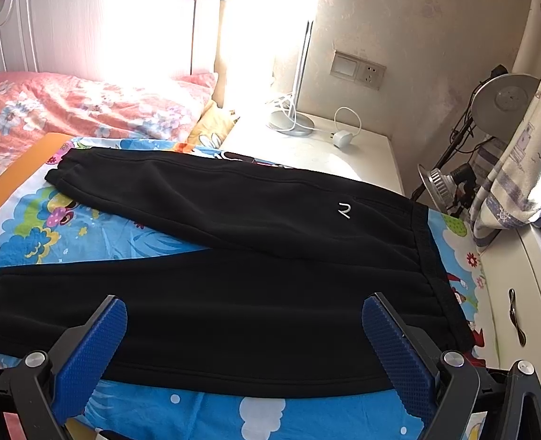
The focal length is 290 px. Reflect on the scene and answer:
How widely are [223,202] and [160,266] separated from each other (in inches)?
6.81

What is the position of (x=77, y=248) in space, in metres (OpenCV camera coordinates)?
(-0.345, 0.052, 0.440)

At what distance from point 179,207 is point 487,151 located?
92.7 cm

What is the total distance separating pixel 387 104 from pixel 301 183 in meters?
0.541

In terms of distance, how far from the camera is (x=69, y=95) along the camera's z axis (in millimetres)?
797

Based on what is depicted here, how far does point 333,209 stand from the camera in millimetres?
584

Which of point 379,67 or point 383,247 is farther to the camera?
point 379,67

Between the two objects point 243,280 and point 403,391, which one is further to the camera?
point 243,280

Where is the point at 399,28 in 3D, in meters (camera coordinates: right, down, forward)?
(0.416, -0.588, 0.698)

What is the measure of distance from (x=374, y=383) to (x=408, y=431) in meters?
0.106

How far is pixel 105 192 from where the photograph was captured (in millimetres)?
528

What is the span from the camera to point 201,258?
1.498 feet

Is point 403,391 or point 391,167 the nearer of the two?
point 403,391

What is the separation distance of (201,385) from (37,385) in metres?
0.326

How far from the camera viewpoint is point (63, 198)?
0.515 m

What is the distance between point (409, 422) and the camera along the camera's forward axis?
0.324m

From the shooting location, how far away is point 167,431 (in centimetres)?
27.8

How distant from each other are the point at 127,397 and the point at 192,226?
0.295m

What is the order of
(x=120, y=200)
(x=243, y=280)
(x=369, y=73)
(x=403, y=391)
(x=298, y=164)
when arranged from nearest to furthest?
(x=403, y=391), (x=243, y=280), (x=120, y=200), (x=298, y=164), (x=369, y=73)

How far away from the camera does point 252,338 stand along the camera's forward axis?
1.230 feet

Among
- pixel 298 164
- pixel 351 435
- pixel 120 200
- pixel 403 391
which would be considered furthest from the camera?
pixel 298 164

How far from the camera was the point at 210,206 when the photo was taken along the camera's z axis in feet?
1.738

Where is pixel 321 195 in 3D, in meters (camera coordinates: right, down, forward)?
(0.107, -0.050, 0.603)
